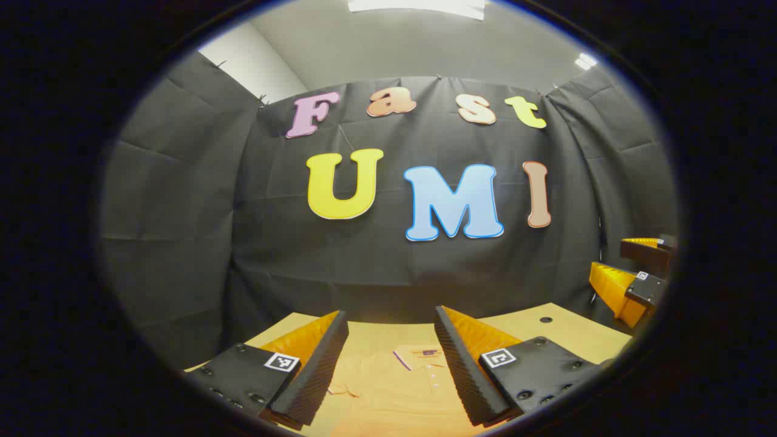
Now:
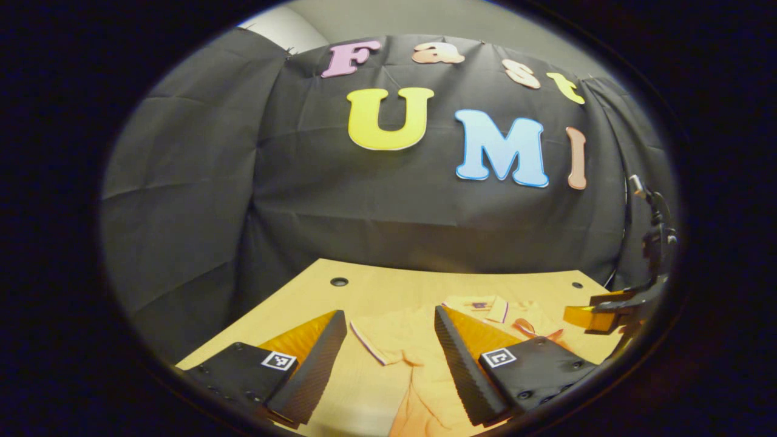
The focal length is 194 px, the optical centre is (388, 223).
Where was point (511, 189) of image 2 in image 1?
[463, 243]
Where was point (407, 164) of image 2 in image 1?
[362, 230]
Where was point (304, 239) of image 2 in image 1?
[278, 296]
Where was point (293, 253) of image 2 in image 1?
[271, 306]
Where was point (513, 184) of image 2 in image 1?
[465, 239]
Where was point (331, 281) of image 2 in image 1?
hidden
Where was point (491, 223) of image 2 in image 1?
[446, 278]
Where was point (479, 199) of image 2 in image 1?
[431, 259]
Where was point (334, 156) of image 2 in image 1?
[297, 223]
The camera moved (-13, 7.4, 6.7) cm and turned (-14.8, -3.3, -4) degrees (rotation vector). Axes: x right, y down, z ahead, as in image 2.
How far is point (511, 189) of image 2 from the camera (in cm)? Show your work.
Match in image 1: (463, 243)
Lens distortion: too large to triangulate
Estimated depth ~ 60.0 cm
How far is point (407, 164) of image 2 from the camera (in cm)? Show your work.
Match in image 1: (362, 230)
Lens distortion: too large to triangulate
Estimated depth ~ 66.9 cm
